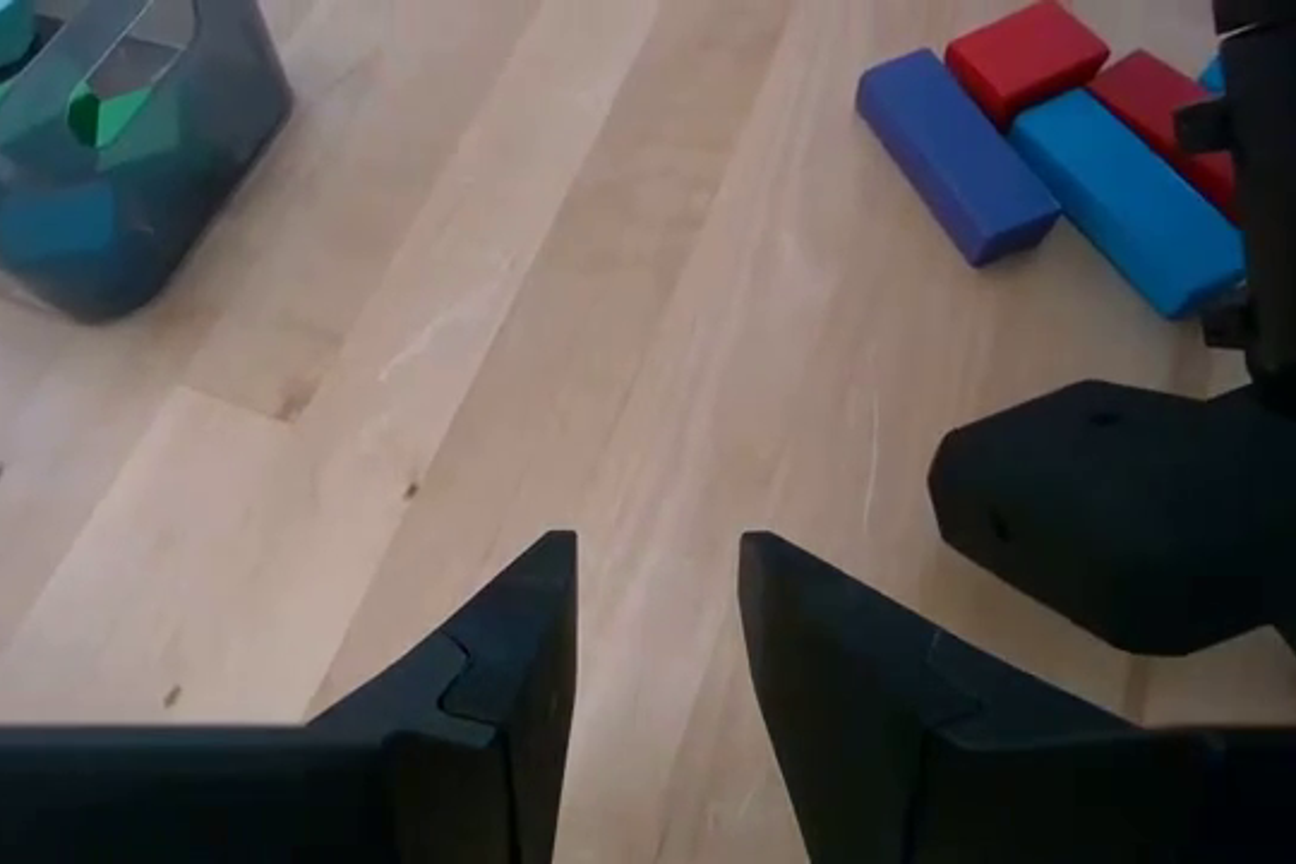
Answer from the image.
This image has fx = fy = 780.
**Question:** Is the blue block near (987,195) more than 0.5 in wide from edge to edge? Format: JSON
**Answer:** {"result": true}

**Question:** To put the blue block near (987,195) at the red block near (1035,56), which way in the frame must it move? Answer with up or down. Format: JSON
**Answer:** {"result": "up"}

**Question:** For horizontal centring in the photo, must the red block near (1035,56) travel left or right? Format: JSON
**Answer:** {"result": "left"}

